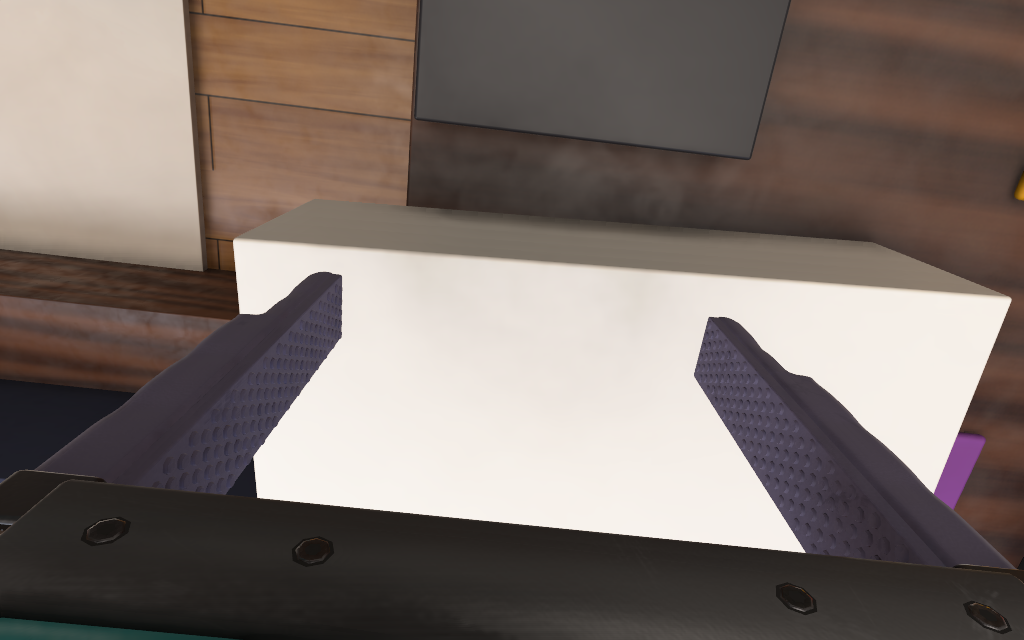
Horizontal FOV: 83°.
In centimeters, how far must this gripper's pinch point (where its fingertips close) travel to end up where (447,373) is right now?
7.9

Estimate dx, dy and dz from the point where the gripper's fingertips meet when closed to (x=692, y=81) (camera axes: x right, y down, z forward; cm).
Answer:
(8.8, -12.3, 8.6)

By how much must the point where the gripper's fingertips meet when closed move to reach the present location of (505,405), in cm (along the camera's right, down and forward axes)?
(-0.7, 3.9, 7.4)

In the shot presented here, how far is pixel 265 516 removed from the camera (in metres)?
0.073

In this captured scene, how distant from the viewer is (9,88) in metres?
1.002

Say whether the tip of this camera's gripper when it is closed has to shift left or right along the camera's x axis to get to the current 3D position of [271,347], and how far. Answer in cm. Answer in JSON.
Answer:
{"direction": "left", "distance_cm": 6.3}

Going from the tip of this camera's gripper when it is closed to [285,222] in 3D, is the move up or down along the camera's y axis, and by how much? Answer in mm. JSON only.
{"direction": "up", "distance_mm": 51}

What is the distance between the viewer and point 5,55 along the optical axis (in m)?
0.983

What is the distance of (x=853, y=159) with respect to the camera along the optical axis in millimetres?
346

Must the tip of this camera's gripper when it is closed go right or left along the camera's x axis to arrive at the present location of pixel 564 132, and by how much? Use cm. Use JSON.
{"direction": "right", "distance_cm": 2.3}

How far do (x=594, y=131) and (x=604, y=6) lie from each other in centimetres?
5.8

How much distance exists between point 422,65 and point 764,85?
17.4 centimetres

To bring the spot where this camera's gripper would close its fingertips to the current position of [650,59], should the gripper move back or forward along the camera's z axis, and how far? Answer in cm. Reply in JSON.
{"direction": "forward", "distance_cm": 8.3}

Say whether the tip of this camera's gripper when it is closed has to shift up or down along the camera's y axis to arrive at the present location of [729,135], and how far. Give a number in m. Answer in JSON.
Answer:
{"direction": "up", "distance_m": 0.099}

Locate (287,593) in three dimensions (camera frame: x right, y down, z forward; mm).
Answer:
(-24, 30, 63)

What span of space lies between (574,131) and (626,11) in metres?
0.060

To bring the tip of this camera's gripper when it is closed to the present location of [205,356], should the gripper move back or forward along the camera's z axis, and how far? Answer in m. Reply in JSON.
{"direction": "back", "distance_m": 0.075}

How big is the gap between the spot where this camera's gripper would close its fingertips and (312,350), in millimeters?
72

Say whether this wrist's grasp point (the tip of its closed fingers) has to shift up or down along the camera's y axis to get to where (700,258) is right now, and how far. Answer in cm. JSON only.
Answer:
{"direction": "up", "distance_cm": 3.3}

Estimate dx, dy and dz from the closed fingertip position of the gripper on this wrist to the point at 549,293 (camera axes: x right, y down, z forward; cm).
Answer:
(1.3, -1.4, 5.3)
